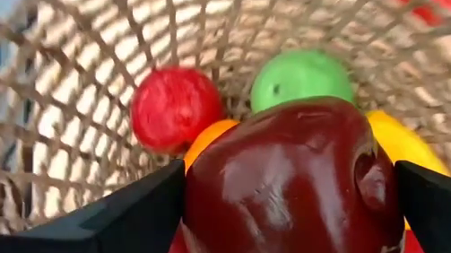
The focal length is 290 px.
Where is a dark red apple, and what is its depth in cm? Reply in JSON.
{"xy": [293, 217], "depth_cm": 7.6}
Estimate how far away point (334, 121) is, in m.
0.090
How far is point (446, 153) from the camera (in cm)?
21.0
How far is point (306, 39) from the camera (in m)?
0.252
